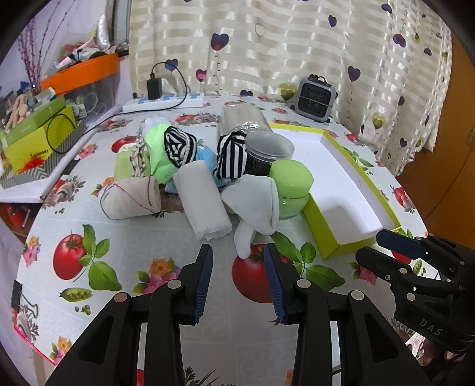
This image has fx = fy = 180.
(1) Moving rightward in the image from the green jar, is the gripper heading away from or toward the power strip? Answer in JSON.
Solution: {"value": "away from"}
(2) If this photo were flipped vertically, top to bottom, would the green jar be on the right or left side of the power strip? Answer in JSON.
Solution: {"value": "right"}
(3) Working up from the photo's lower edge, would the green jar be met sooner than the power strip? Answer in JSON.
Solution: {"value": "yes"}
